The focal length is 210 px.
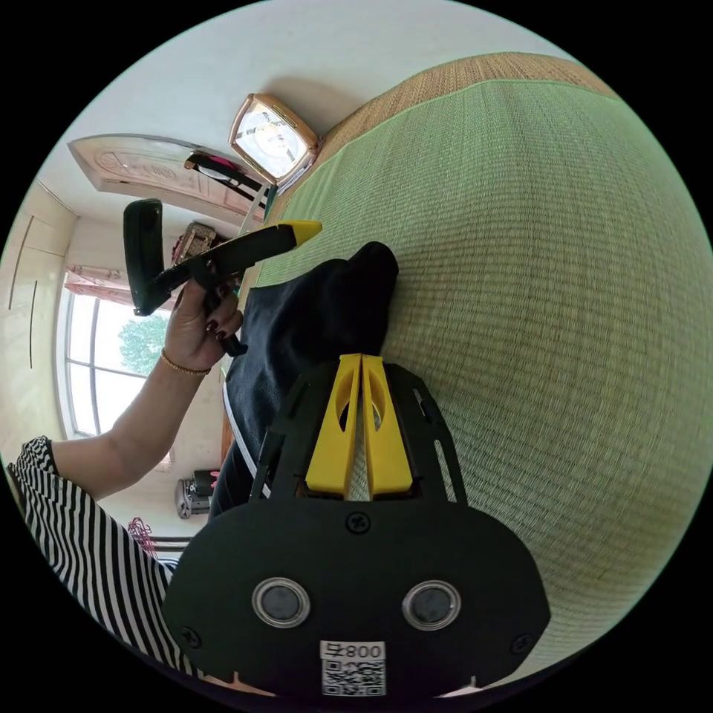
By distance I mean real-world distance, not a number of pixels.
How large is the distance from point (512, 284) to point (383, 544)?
0.444 ft

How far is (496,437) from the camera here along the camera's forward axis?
0.317 ft

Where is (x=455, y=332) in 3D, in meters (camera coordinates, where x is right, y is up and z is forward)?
(0.062, 0.019, 0.124)

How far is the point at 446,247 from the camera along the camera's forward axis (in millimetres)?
131

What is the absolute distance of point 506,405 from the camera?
0.095 m

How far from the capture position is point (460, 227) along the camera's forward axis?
0.123m

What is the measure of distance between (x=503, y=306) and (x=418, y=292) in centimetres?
6.4

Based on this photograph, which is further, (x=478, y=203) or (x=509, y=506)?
(x=478, y=203)

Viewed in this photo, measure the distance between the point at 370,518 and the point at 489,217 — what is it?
17.3 centimetres

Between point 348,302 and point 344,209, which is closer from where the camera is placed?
point 348,302

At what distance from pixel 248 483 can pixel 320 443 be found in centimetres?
32.7

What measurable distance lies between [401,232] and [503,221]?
9.1cm

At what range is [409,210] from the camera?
160 mm

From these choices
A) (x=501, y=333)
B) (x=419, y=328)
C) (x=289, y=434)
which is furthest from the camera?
(x=419, y=328)

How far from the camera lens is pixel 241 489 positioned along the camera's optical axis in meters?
0.280

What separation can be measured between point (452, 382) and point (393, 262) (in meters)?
0.100

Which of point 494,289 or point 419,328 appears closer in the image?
point 494,289

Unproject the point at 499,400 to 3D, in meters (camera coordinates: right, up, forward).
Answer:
(0.078, -0.021, 0.099)

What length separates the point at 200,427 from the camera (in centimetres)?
218.5

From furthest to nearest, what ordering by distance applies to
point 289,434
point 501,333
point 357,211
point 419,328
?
1. point 357,211
2. point 419,328
3. point 501,333
4. point 289,434

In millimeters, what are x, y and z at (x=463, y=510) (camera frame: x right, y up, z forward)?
(29, -41, 45)

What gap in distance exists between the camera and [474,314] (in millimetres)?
115

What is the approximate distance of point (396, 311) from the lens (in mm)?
161
